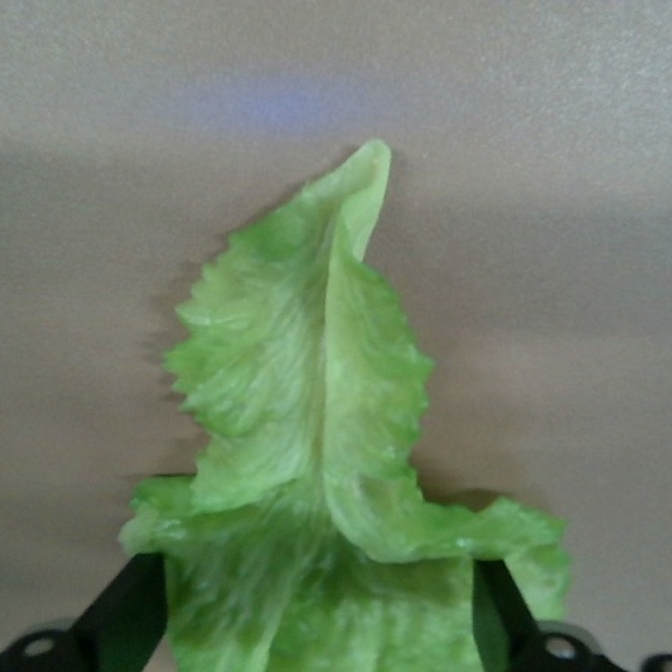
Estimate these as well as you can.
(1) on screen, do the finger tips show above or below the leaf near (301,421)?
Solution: The finger tips appear below the leaf near (301,421) in the image.
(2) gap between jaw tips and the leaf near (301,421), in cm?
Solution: That's about 5.2 cm.
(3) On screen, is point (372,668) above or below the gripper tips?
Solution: Point (372,668) appears below the gripper tips in the photo.
